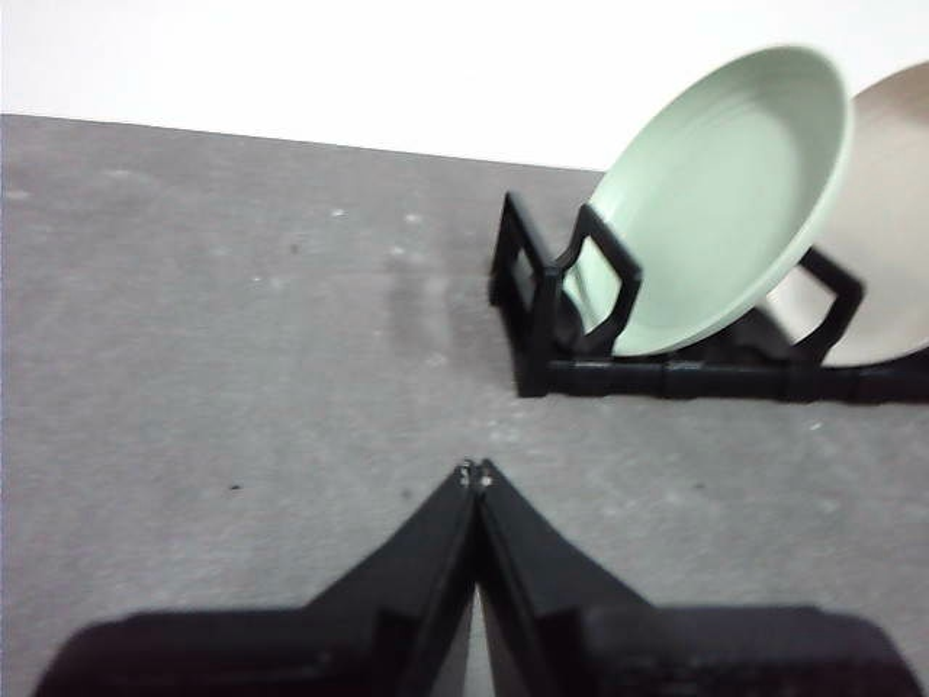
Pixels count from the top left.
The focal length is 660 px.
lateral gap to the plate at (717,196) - Right: 14.7 centimetres.
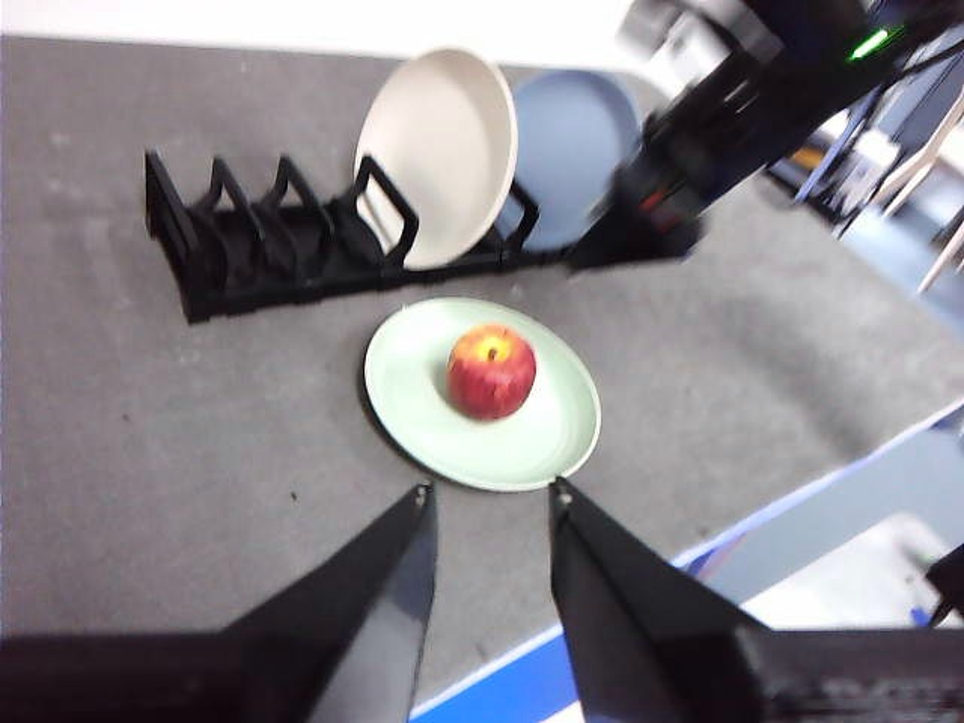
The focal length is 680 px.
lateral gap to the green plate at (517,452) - Right: 1.9 centimetres.
